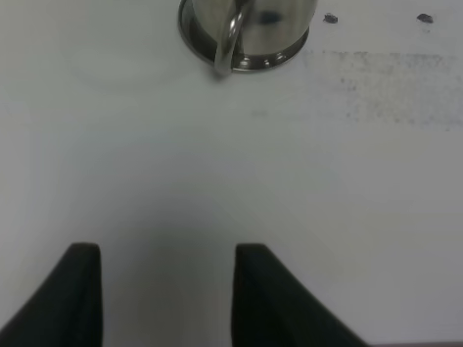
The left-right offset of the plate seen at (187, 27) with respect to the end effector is 2.2 cm right.
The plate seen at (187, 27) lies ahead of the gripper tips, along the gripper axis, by 31.6 cm.
